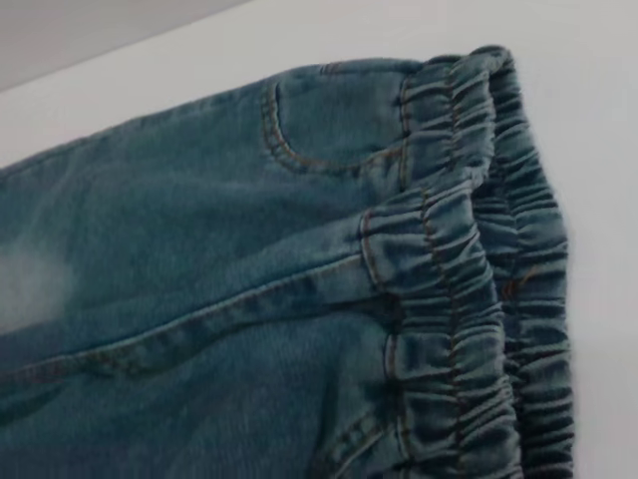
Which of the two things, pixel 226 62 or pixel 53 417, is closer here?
pixel 53 417

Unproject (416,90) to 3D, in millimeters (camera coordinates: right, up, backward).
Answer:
(43, 71, -288)

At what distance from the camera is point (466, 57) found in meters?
0.282

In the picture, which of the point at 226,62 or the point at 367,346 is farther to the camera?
the point at 226,62

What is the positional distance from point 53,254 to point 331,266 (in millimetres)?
210

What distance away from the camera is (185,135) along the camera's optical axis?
1.210 feet

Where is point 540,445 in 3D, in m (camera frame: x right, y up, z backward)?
(0.074, -0.070, -0.210)

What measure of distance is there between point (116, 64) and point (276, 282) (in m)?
0.281

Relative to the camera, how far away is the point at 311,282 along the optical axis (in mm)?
247

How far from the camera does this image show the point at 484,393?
0.213 meters

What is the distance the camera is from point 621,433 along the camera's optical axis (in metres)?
0.200

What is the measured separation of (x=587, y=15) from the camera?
0.289 m

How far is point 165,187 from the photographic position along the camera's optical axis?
35.2cm

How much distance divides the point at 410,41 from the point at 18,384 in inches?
10.82

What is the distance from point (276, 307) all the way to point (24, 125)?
12.47 inches

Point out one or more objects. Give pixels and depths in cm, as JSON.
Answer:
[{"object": "stitched pocket curve", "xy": [298, 139], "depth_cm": 32.3}, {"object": "ruched waistband", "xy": [469, 280], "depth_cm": 22.6}]

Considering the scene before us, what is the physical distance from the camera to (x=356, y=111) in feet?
1.015

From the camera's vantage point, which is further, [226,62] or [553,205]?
[226,62]
